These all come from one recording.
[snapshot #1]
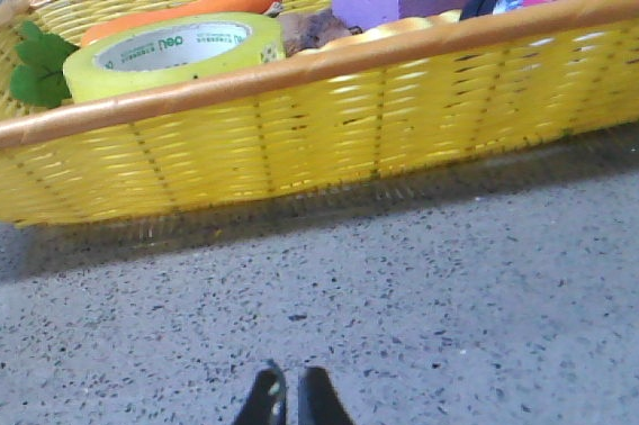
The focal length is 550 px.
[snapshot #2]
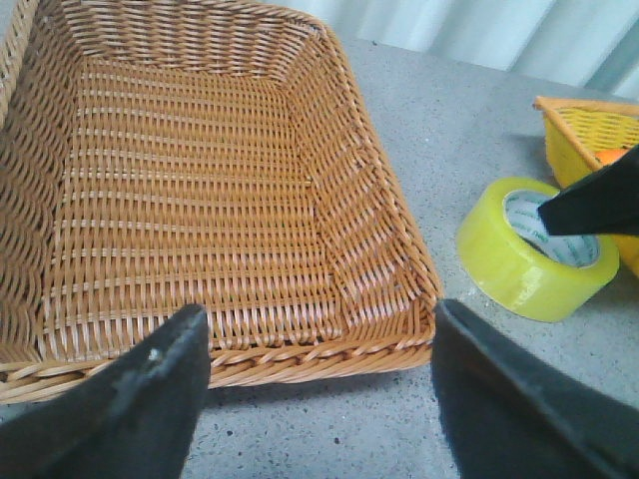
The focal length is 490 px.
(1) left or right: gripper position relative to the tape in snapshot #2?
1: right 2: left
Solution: 2
